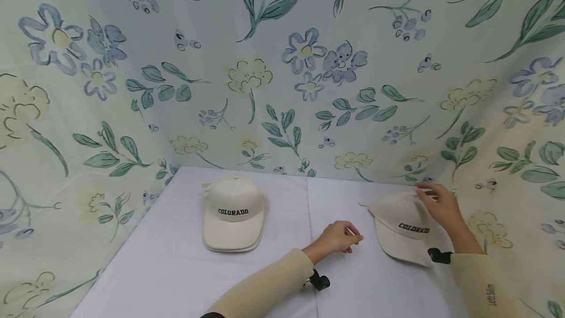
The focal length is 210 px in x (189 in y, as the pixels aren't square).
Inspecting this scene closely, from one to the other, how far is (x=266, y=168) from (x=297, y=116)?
0.265 m

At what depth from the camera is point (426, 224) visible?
60.2 cm

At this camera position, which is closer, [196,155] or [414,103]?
[414,103]

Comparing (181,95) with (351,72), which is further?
(181,95)

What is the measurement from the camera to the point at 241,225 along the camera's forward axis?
0.586 m

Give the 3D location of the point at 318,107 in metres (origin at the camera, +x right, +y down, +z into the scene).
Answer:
(0.120, -0.169, 0.616)

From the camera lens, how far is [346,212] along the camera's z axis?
2.307ft

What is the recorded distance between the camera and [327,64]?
52.8 cm

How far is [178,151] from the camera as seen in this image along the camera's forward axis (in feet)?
2.511

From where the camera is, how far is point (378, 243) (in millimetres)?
609

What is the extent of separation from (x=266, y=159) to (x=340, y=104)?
32.9 centimetres

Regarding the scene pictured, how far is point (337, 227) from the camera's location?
1.742 ft

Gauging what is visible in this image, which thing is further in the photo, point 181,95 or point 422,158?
point 422,158

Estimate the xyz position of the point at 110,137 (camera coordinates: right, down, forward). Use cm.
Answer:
(-40.5, -5.8, 50.0)

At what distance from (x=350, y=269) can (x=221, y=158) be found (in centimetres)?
57.1

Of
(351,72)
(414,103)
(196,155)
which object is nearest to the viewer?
(351,72)

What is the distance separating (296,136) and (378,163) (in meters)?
0.324

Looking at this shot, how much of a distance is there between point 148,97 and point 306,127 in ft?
1.594

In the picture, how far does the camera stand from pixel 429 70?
0.524 m

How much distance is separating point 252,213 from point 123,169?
366 mm

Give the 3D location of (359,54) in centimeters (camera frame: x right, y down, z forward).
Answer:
(19.7, -28.3, 50.6)

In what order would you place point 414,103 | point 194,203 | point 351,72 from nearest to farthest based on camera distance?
1. point 351,72
2. point 414,103
3. point 194,203

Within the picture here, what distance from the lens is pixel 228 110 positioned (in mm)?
628
